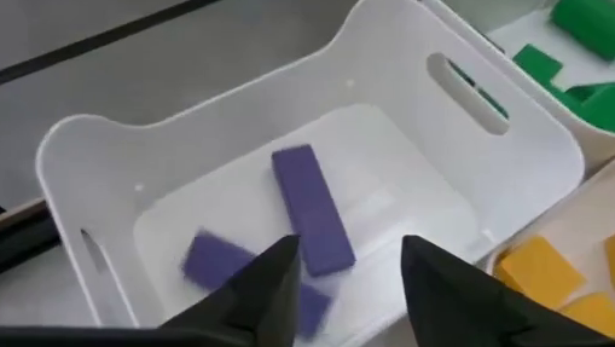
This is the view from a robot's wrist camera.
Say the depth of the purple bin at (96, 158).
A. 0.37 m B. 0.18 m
B.
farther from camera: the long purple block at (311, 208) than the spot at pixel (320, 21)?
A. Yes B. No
B.
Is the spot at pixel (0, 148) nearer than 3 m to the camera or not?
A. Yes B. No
A.
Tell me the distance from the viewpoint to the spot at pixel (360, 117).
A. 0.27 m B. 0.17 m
A.
